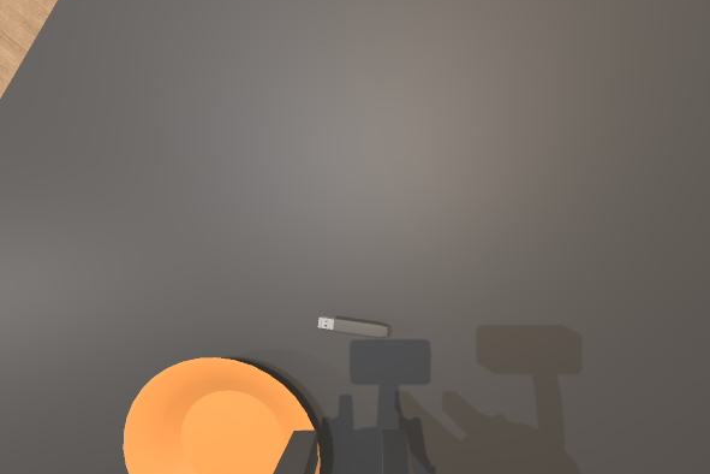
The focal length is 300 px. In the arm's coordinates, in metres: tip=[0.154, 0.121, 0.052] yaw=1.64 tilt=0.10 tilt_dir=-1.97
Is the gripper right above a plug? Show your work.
Plug: at (353, 326)
Going straight down, the gripper lands at: (376, 343)
Offset right in the image ≈ -0.016 m
Offset up in the image ≈ 0.015 m
Image right, in the arm's axes = (cos(yaw), sin(yaw)) = (cos(1.64), sin(1.64)) = (-0.069, 0.998)
Image up, in the arm's axes = (-sin(yaw), cos(yaw)) = (-0.998, -0.069)
Move = offset right * image right + offset up * image up = -0.016 * (-0.069, 0.998) + 0.015 * (-0.998, -0.069) = (-0.014, -0.017) m
New position = tip + move = (0.154, 0.121) + (-0.014, -0.017) = (0.140, 0.104) m
Length of the move = sqrt((-0.014)^2 + (-0.017)^2) = 0.022 m
Lined up (within 0.02 m)? 0.022 >= 0.02, so no
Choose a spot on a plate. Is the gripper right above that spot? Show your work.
Plate: at (209, 444)
Going straight down, the gripper lands at: (376, 343)
Offset right in the image ≈ -0.139 m
Offset up in the image ≈ -0.090 m
Image right, in the arm's axes = (cos(yaw), sin(yaw)) = (cos(1.64), sin(1.64)) = (-0.069, 0.998)
Image up, in the arm's axes = (-sin(yaw), cos(yaw)) = (-0.998, -0.069)
Move = offset right * image right + offset up * image up = -0.139 * (-0.069, 0.998) + (-0.090) * (-0.998, -0.069) = (0.099, -0.133) m
New position = tip + move = (0.154, 0.121) + (0.099, -0.133) = (0.253, -0.012) m
Length of the move = sqrt(0.099^2 + (-0.133)^2) = 0.166 m
Lined up (within 0.02 m)? 0.166 >= 0.02, so no
